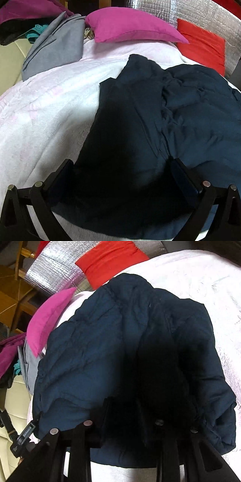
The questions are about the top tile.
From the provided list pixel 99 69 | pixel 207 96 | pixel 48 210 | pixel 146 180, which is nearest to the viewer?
pixel 48 210

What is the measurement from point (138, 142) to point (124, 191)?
0.049m

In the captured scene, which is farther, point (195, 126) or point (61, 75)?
point (61, 75)

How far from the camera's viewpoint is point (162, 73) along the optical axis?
18.5 centimetres

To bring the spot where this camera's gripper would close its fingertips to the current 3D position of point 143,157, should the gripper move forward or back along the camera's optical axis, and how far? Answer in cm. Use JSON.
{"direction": "back", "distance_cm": 2.7}

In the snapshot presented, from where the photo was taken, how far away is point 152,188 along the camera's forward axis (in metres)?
0.090

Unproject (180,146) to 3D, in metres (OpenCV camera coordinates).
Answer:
(0.062, 0.026, 0.105)

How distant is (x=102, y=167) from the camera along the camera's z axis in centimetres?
9.9

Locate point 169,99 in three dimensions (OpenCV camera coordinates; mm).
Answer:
(64, -28, 138)

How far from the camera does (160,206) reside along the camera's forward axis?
0.245ft

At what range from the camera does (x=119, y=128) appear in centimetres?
11.5

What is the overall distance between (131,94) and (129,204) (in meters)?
0.120

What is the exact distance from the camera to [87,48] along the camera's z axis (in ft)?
1.388

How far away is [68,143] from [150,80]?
6.04 inches

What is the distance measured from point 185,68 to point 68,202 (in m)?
0.279

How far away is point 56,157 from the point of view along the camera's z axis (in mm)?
137

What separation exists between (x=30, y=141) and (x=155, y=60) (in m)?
0.462

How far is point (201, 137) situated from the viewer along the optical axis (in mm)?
104

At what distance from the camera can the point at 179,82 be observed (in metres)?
0.163

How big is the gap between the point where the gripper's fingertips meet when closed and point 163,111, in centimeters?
7.4

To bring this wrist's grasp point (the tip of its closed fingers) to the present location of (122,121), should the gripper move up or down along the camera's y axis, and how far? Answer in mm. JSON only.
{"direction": "up", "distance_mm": 42}

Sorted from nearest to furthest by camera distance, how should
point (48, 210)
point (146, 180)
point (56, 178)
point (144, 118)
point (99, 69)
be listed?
point (48, 210), point (56, 178), point (146, 180), point (144, 118), point (99, 69)

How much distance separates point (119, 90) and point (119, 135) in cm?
6.3

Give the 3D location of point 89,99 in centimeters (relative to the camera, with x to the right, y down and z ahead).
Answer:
(-5.7, -4.0, 20.6)

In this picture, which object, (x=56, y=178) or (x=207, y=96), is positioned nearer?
(x=56, y=178)

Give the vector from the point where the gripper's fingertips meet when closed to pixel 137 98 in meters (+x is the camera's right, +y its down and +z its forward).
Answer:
(0.020, -0.069, 0.004)

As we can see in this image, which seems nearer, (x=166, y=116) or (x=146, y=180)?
(x=146, y=180)
